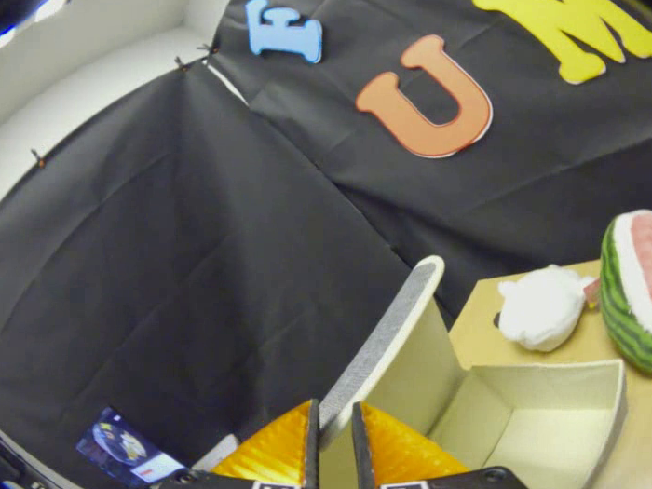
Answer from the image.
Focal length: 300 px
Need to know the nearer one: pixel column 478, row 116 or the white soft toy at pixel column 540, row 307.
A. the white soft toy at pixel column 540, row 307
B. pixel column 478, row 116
A. the white soft toy at pixel column 540, row 307
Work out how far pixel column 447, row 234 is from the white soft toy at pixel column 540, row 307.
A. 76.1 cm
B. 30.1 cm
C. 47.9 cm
C. 47.9 cm
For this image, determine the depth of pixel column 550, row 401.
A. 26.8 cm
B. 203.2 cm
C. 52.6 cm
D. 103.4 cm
A. 26.8 cm
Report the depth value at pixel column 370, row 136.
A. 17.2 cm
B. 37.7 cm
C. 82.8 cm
C. 82.8 cm
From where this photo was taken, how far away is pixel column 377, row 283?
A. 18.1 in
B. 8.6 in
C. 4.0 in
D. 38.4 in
D. 38.4 in
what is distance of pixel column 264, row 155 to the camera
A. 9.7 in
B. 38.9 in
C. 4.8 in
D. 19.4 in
B. 38.9 in
